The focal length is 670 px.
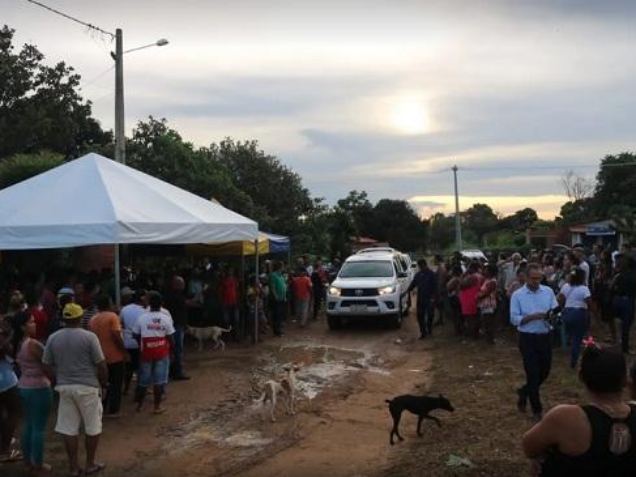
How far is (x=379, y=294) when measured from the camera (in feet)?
52.3

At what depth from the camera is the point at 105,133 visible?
39.3 meters

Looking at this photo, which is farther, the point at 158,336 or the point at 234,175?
the point at 234,175

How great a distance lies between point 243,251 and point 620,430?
12.6 metres

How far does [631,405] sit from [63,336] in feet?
16.7

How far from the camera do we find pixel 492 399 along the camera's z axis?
9.42 meters

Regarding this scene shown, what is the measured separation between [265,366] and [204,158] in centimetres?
1500

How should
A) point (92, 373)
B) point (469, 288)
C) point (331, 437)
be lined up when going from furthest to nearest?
point (469, 288), point (331, 437), point (92, 373)

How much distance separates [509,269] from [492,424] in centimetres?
771

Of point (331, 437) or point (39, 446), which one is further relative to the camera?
point (331, 437)

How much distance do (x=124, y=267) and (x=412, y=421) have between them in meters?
9.07

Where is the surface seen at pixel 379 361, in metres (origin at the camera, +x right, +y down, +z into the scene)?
(1.17, 2.35, 12.86)

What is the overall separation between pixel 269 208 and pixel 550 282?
19.3m

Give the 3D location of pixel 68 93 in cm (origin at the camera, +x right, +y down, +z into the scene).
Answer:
(-1182, -687, 3161)

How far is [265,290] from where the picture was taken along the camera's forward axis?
53.2 feet

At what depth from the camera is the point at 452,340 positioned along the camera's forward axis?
48.4 feet

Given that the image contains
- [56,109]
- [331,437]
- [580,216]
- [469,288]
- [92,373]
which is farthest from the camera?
[580,216]

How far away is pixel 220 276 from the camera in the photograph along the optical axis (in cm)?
1479

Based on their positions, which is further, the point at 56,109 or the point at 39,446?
the point at 56,109

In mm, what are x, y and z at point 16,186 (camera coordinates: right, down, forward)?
(-5096, -882, 11253)

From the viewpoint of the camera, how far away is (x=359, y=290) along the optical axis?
15980 millimetres

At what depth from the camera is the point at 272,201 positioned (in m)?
32.6

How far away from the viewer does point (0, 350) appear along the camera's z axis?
686cm
